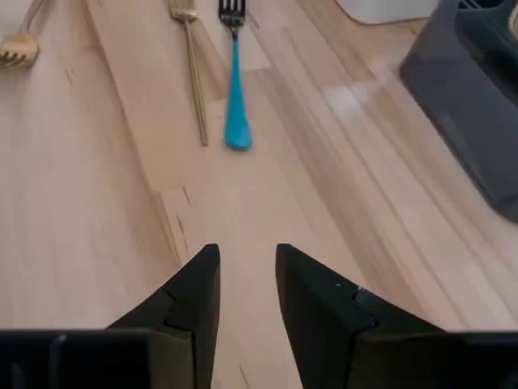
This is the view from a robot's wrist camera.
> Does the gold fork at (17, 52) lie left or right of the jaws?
Left
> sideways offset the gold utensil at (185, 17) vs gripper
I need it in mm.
44 millimetres to the left
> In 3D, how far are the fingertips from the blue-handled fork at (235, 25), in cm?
27.8 centimetres
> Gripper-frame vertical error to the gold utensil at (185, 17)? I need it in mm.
95 millimetres up
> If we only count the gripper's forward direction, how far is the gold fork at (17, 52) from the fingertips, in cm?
18.3 centimetres
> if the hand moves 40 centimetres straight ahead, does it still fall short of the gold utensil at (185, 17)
No
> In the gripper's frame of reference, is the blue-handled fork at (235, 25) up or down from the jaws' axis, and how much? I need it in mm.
90 millimetres up
